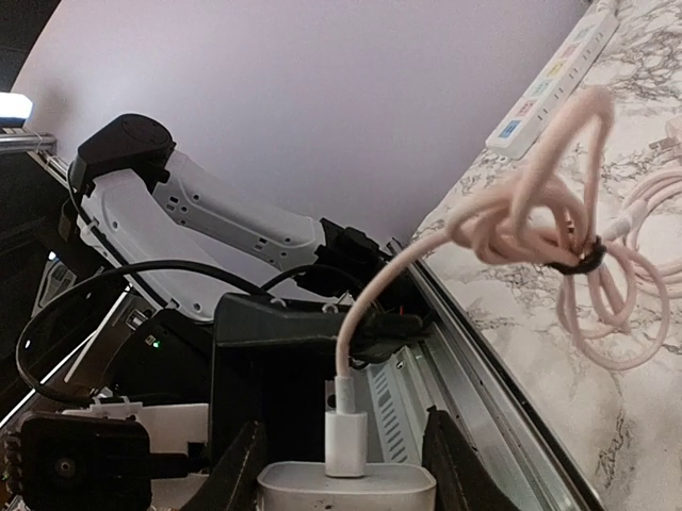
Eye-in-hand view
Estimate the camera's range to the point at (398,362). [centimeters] approximately 39.5 cm
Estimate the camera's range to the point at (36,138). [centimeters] approximately 56.4 cm
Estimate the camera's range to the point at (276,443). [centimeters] approximately 13.1 cm
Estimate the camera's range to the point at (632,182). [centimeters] approximately 23.1 cm
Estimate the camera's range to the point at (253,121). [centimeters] approximately 63.5 cm
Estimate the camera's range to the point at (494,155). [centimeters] approximately 51.6 cm
